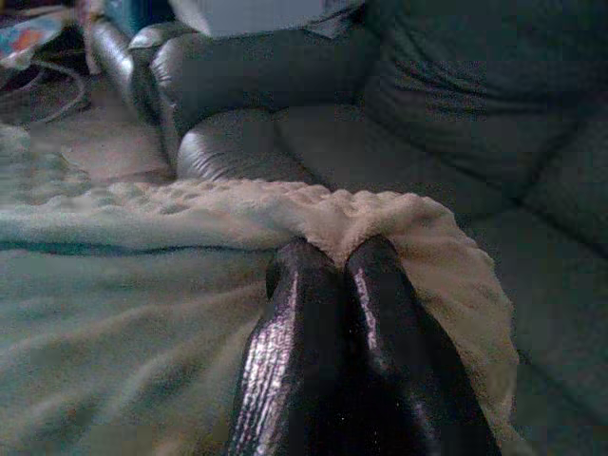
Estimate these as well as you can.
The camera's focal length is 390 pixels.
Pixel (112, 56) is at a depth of 132cm.
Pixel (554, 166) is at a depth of 76cm.
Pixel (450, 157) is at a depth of 86cm.
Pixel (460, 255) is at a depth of 12cm.
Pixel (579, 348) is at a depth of 48cm.
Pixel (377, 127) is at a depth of 94cm.
